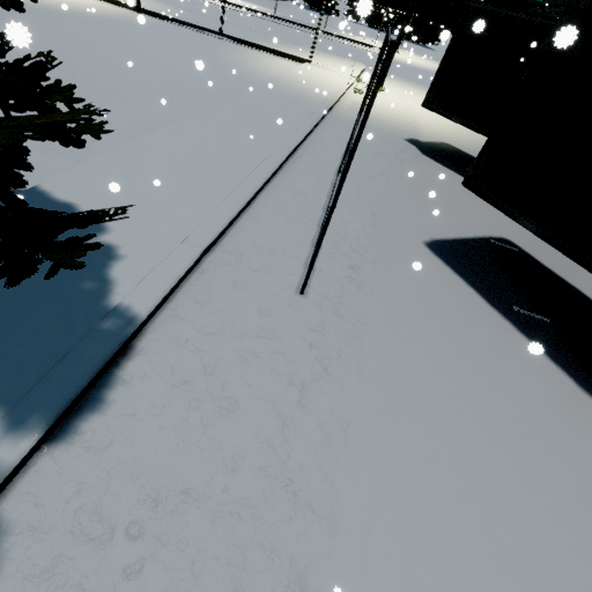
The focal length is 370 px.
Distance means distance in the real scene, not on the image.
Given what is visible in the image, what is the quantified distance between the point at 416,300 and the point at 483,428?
2.26 metres

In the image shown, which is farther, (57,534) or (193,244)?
(193,244)

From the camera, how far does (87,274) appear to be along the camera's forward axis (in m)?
4.29

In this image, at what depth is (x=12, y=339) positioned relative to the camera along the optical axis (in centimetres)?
340

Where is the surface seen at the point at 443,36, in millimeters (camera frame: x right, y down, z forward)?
(1898, -3377, 4984)

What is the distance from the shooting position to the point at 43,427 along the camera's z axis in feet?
9.45

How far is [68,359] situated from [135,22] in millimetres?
21404

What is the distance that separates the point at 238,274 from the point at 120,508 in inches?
127

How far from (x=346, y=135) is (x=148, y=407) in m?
10.9

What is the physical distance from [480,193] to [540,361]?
291cm

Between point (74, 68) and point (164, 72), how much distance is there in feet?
9.92

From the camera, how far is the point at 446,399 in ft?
15.5

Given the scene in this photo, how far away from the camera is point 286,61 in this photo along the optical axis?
19633 mm

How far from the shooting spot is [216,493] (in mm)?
3071

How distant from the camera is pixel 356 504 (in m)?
3.45

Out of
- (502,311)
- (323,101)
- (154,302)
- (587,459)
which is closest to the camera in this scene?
(154,302)

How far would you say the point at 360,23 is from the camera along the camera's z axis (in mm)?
65065

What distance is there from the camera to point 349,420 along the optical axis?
4089 millimetres

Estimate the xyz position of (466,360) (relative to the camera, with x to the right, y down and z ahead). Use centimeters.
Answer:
(238, 91, 541)

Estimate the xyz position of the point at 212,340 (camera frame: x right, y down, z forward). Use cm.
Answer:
(-99, 52, 424)

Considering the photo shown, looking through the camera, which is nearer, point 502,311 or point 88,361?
point 88,361

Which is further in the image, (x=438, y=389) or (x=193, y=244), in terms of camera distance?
(x=193, y=244)

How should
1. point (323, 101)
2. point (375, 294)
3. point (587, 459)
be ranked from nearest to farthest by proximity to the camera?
point (587, 459), point (375, 294), point (323, 101)
